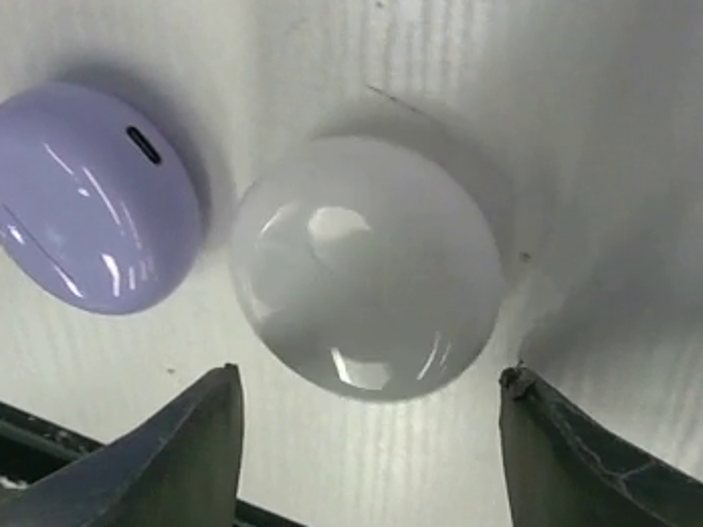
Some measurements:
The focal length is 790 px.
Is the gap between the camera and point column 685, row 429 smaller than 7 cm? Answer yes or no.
No.

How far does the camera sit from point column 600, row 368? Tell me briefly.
Roughly 14.1 cm from the viewpoint.

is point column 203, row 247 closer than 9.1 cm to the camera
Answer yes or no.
No.

